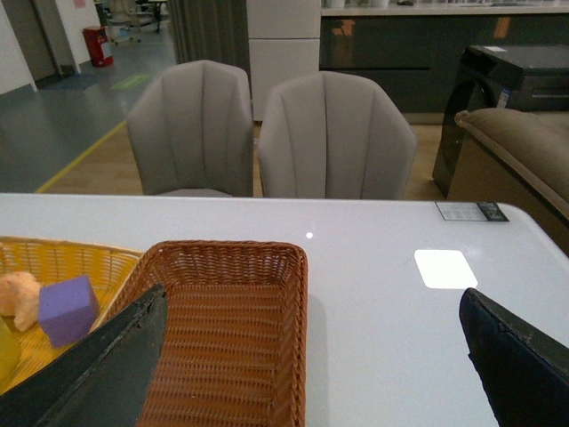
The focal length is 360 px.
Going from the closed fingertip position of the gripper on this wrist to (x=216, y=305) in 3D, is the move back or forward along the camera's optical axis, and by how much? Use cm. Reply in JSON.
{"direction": "forward", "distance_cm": 41.8}

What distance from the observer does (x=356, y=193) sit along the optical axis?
1092mm

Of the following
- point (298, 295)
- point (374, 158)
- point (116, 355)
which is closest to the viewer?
point (116, 355)

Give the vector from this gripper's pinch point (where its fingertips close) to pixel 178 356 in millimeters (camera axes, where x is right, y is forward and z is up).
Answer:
(-143, 348, -154)

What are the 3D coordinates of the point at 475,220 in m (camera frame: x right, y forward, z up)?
(0.404, 0.746, -0.005)

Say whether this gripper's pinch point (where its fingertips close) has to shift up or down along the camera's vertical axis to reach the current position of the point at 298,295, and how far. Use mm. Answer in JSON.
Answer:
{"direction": "down", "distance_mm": 78}

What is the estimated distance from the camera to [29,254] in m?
0.563

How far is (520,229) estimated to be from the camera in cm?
71.9

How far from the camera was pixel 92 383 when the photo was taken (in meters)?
0.067

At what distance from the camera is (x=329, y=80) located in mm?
994

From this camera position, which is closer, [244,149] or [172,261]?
[172,261]

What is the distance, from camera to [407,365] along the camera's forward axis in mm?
455

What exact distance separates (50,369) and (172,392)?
0.393 m

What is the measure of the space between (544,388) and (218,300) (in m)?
0.489

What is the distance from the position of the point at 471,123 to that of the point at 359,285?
1.218m

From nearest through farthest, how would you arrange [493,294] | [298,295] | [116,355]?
[116,355] → [298,295] → [493,294]

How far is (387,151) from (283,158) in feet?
0.975

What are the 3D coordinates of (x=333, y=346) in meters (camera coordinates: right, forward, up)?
(0.066, 0.474, -0.173)

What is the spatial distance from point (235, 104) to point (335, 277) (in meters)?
0.727

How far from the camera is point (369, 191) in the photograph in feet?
3.533

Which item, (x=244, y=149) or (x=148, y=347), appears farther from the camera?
(x=244, y=149)

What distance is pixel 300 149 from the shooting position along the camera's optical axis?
1.037 m

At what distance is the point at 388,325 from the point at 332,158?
2.082 ft

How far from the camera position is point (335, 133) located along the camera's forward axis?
1023 millimetres

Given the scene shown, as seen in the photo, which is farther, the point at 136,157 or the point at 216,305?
the point at 136,157

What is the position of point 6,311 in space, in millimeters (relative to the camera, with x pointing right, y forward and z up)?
(-400, 504, -135)

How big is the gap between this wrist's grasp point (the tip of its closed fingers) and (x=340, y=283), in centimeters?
49.2
